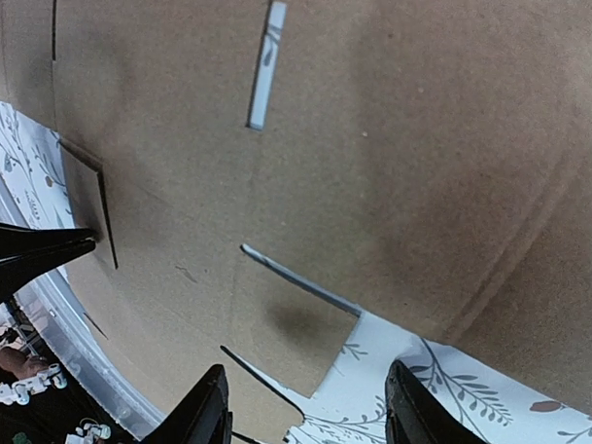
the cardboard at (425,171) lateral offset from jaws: right 2.4 centimeters
